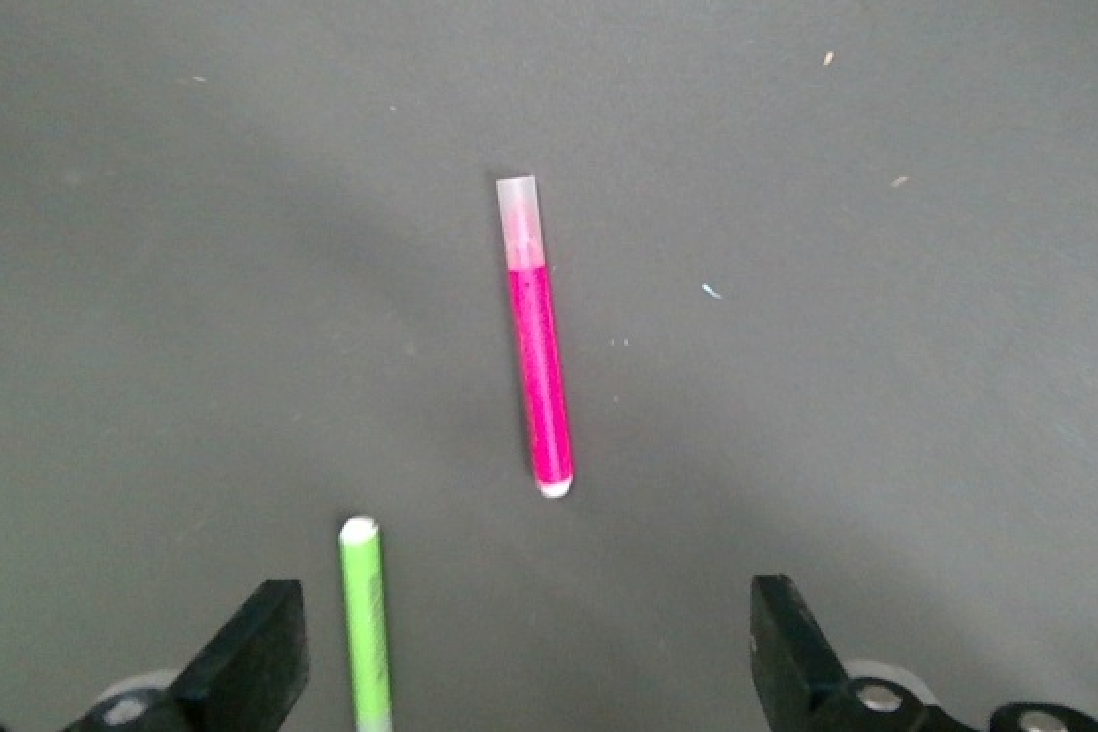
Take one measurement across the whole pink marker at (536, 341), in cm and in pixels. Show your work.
Actual span ≈ 13.4 cm
Opposite edges: (514, 177), (558, 496)
Span in pixels = √((558 - 514)² + (496 - 177)²) = 322 px
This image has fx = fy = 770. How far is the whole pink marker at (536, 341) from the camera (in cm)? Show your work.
Depth = focal length · actual span / span in pixels = 770 · 13.4 / 322 = 32.0 cm
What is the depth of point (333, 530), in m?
0.344
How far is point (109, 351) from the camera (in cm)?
33.1
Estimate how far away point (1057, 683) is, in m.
0.338
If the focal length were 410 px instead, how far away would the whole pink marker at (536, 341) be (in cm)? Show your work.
Depth = focal length · actual span / span in pixels = 410 · 13.4 / 322 = 17.1 cm
